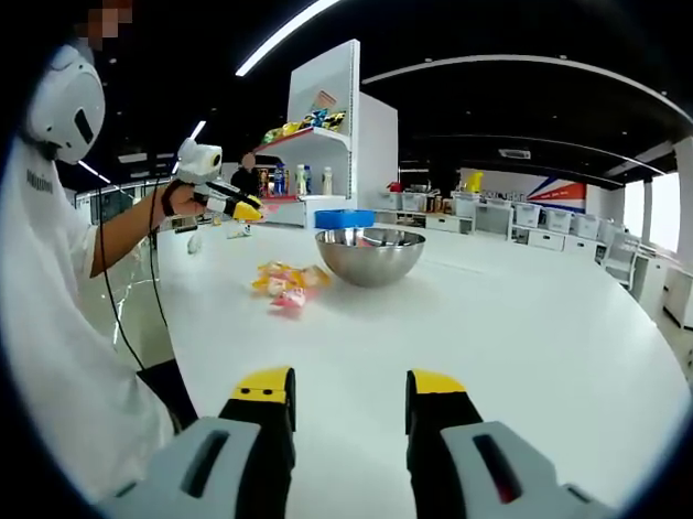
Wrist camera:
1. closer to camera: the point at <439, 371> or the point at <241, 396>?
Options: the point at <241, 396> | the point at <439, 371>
the point at <241, 396>
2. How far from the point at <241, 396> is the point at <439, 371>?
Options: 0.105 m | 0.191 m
0.191 m
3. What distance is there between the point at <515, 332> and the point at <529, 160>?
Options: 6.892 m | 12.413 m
6.892 m
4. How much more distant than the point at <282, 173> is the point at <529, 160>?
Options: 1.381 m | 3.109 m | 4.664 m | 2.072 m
3.109 m
